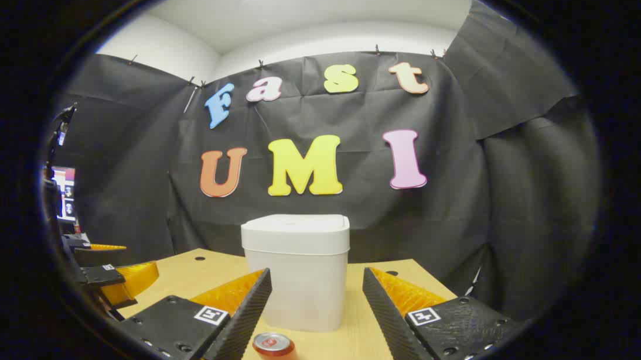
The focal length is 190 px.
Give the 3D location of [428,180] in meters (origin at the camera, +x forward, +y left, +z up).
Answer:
(0.711, -0.466, 0.003)

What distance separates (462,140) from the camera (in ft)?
2.237

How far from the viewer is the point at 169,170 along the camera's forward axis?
0.928 m

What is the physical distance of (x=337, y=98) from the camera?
0.893 metres

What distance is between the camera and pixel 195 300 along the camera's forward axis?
2.64 inches

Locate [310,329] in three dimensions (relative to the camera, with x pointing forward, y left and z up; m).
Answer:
(0.279, 0.022, -0.366)

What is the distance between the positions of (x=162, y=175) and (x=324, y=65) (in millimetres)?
1286

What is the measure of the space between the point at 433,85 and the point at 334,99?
1.843 ft

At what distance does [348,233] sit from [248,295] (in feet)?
0.774

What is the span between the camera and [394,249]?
0.730 meters

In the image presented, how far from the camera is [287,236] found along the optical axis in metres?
0.291

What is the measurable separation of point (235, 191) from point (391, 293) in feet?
3.069

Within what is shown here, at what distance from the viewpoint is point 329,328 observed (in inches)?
10.88

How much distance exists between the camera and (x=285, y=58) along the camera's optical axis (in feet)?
3.438

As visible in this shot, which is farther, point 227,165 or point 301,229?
point 227,165

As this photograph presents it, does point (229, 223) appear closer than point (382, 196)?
No

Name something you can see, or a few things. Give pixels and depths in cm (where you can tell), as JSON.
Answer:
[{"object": "red pop can", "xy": [276, 352]}, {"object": "bin", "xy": [296, 277], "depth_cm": 28.7}]
